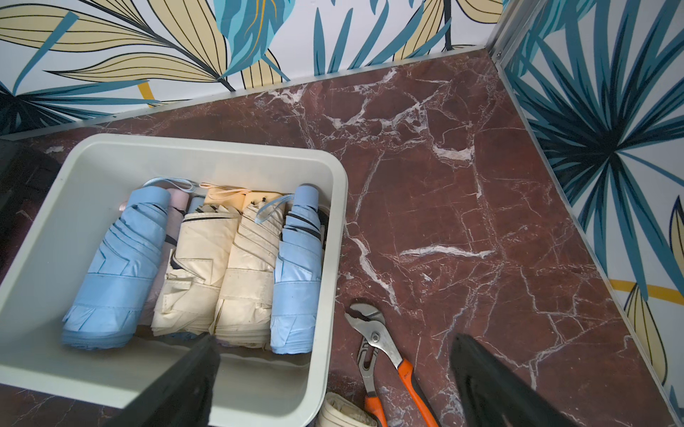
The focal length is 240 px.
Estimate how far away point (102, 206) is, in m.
0.276
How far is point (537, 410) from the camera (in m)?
0.060
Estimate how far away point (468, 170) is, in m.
0.380
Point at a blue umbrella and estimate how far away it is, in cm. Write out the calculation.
Location: (100, 319)
Edge pixels: (94, 256), (151, 284)
Span in the image = sqrt((151 - 94)^2 + (284 - 256)^2) = 64 px
True span: about 6.6 cm
Depth = focal length * true span / span in the image = 240 * 6.6 / 64 = 24.8 cm
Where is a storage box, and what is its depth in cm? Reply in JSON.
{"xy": [269, 389], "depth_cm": 21.1}
